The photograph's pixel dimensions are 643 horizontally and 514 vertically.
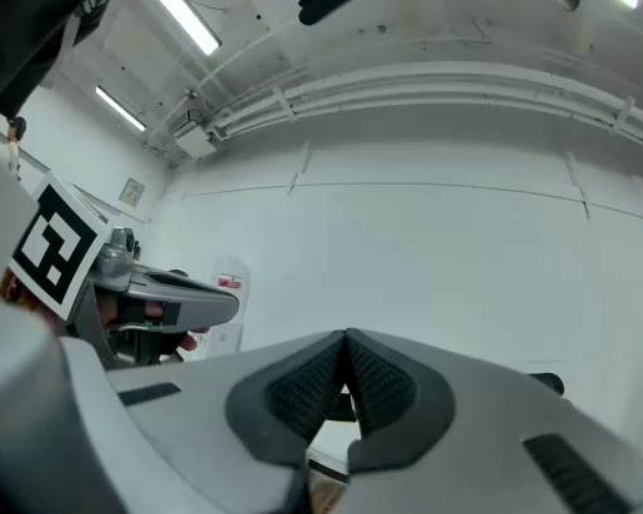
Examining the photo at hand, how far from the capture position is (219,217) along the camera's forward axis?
2.353m

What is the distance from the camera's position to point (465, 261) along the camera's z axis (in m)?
0.958

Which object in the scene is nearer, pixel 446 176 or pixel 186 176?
pixel 446 176

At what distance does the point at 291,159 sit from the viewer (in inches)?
82.30

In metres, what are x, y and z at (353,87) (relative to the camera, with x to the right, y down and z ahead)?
(0.249, -1.486, 1.247)

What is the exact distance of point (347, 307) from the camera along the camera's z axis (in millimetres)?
1222

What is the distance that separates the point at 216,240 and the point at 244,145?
1.961 metres

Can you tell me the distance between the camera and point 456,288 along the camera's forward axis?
0.941m

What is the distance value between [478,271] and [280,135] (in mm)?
2984

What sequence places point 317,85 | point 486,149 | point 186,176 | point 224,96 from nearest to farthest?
point 486,149
point 317,85
point 224,96
point 186,176

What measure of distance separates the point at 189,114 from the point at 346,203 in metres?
3.170

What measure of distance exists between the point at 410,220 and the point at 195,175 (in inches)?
174.43

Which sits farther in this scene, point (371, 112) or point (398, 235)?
point (371, 112)

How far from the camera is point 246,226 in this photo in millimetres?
1999

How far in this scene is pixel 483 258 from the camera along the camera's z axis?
35.60 inches

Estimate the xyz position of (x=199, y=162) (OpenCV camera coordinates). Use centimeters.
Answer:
(-301.2, -217.1, 382.0)

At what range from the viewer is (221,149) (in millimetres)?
3206

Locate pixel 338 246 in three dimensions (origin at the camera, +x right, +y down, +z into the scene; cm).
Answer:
(13.1, -7.8, 140.1)

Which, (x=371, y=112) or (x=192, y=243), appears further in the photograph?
(x=192, y=243)

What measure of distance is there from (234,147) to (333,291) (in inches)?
135.36

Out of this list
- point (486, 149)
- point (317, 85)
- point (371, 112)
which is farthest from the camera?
point (371, 112)

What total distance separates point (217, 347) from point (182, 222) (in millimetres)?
2584

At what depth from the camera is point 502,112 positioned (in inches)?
40.81
